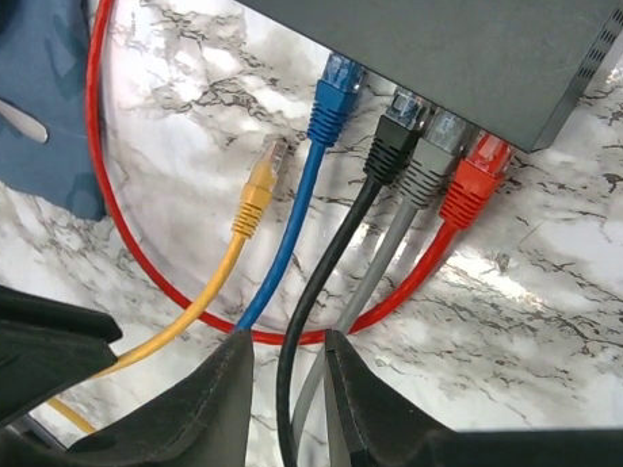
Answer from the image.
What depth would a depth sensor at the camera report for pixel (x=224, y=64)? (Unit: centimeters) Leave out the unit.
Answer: 24.2
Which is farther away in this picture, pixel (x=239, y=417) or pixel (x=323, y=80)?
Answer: pixel (x=323, y=80)
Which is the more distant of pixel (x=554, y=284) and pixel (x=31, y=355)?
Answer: pixel (x=31, y=355)
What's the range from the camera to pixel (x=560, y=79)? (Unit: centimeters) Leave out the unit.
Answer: 14.2
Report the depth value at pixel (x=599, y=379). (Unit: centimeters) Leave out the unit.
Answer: 17.3
